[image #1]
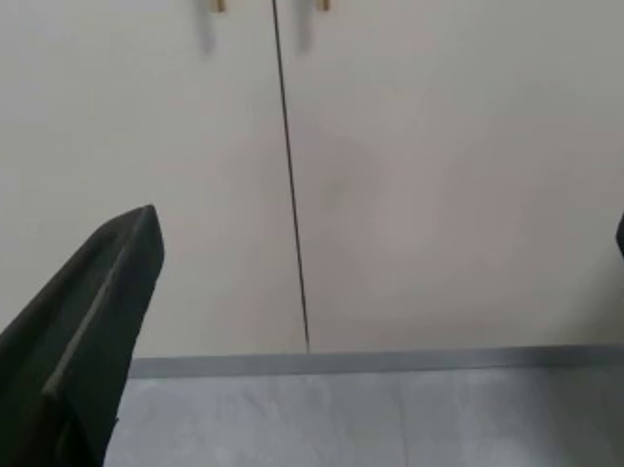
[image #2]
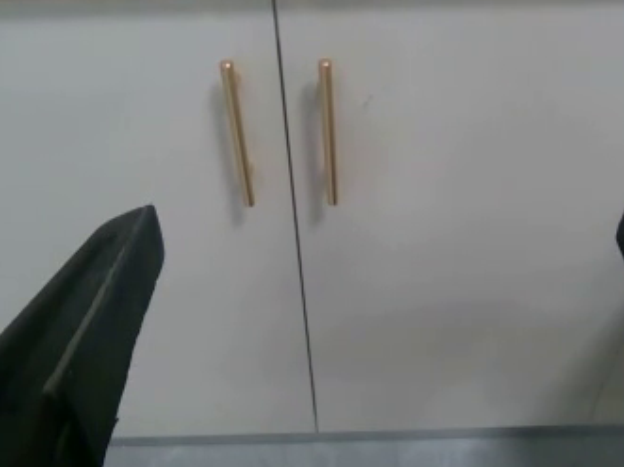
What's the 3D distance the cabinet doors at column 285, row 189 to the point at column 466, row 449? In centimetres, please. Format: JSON {"answer_cm": 59.1}
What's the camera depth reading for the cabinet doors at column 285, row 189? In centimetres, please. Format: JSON {"answer_cm": 60.5}
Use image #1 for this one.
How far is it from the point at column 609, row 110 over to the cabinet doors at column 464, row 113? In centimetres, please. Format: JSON {"answer_cm": 13.6}
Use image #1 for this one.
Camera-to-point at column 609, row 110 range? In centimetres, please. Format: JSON {"answer_cm": 55.2}
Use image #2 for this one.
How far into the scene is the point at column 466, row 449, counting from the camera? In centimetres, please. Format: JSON {"answer_cm": 95.6}
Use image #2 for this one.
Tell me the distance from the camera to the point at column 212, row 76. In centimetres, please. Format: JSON {"answer_cm": 52.3}
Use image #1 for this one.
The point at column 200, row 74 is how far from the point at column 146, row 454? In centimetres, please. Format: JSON {"answer_cm": 49.6}
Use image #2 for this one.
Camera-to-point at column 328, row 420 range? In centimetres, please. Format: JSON {"answer_cm": 87.2}
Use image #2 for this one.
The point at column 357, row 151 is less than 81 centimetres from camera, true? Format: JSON {"answer": true}
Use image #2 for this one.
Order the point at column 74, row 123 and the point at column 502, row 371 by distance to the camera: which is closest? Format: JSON {"answer": "point at column 74, row 123"}
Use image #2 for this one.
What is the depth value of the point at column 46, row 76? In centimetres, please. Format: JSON {"answer_cm": 52.2}
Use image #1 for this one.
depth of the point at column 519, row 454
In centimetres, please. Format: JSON {"answer_cm": 74.9}
